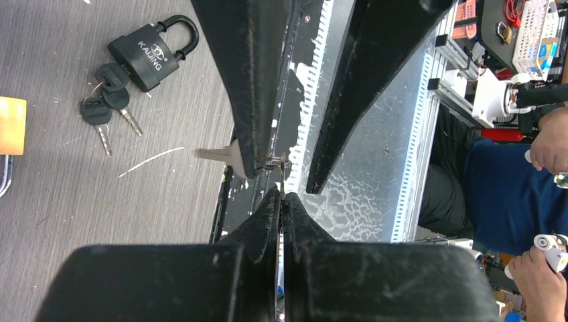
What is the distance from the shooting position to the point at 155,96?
33.5 centimetres

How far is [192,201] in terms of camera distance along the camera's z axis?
379 millimetres

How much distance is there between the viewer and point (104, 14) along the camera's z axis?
0.295 m

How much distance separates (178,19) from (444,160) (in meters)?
0.977

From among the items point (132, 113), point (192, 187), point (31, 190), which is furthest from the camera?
point (192, 187)

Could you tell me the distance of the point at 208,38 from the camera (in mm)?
71

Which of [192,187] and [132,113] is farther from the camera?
[192,187]

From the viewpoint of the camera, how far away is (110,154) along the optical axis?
31.3 centimetres

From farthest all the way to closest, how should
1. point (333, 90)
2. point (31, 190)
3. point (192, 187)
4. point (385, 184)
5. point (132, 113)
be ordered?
point (385, 184) > point (192, 187) > point (132, 113) > point (31, 190) > point (333, 90)

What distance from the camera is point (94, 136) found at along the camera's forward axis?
30.2cm

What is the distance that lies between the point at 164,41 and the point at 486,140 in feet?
3.894

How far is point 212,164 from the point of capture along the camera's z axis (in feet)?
1.280

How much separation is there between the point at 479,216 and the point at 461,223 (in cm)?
6.3

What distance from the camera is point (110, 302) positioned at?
0.031 m

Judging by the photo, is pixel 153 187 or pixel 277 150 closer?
pixel 153 187

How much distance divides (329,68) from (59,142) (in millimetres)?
403

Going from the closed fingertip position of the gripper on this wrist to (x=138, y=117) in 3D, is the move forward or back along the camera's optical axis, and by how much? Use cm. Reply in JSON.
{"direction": "forward", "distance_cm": 17.7}

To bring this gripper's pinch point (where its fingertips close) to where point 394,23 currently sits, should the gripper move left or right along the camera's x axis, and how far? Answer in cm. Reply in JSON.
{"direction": "right", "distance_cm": 2.6}

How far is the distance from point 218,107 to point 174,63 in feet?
0.268

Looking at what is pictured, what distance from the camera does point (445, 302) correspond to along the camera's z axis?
3.1 centimetres

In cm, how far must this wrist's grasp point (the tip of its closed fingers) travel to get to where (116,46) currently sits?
24.9

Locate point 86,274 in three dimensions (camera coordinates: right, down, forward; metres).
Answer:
(-0.022, 0.013, 0.033)

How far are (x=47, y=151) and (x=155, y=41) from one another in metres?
0.152

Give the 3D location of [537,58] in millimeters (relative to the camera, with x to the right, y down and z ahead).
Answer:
(1045, -431, 1181)

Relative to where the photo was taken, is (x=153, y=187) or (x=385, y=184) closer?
(x=153, y=187)

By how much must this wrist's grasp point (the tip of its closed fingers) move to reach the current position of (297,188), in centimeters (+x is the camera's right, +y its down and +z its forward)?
(2.5, 2.4, 33.7)

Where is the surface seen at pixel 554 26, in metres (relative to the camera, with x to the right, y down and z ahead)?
(1.164, -0.584, 1.235)
